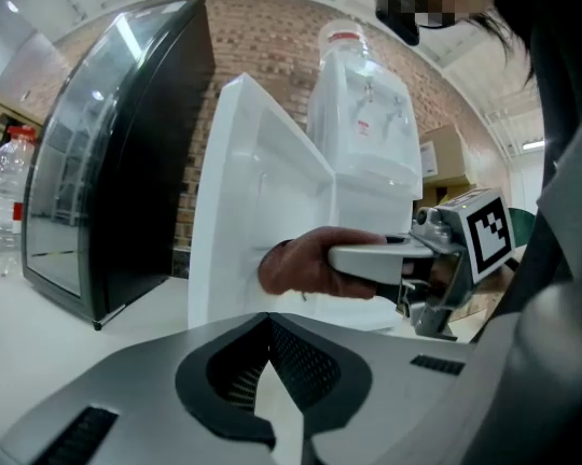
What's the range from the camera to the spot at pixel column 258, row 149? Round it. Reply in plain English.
Estimated at 18 cm.

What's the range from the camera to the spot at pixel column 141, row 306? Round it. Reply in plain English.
Estimated at 29 cm.

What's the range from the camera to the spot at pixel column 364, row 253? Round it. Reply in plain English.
Estimated at 15 cm.

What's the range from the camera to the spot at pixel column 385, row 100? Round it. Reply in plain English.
Estimated at 40 cm.

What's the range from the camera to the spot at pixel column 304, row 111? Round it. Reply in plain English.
Estimated at 73 cm.

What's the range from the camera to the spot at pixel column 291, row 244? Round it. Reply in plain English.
Estimated at 19 cm.

